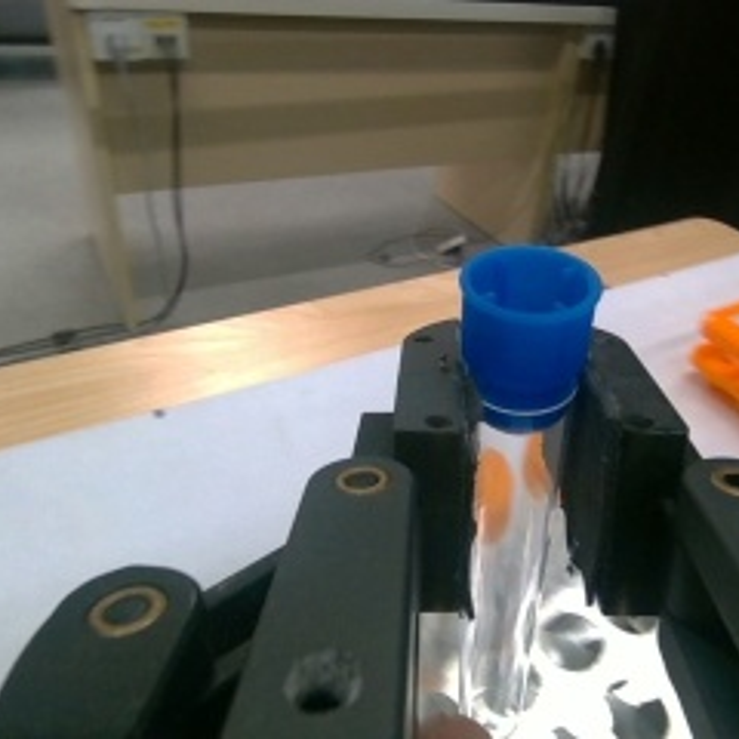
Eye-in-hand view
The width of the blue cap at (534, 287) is 0.017 meters.
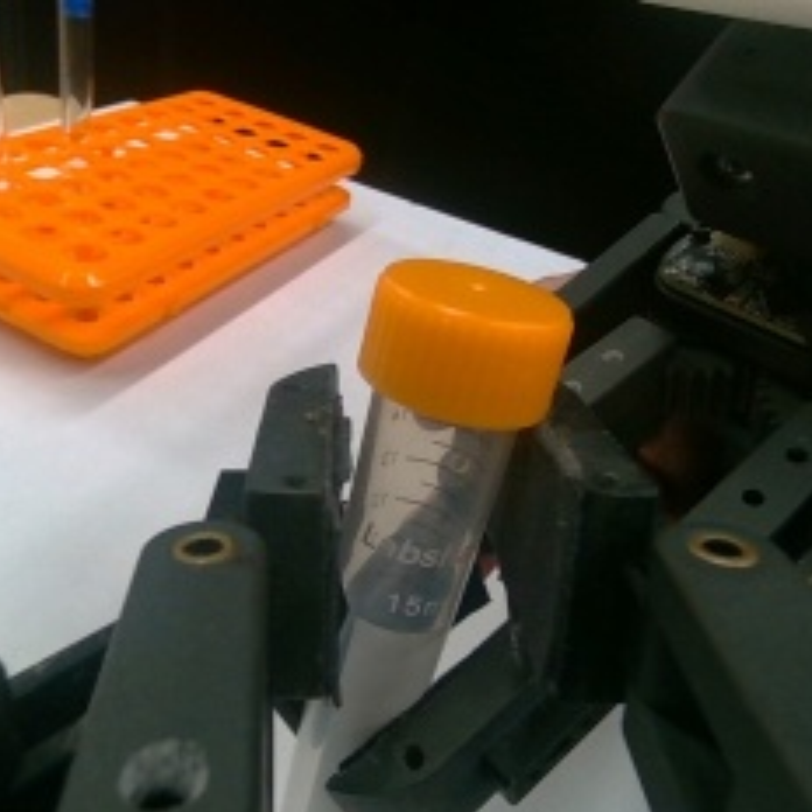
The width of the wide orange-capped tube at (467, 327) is 0.020 meters.
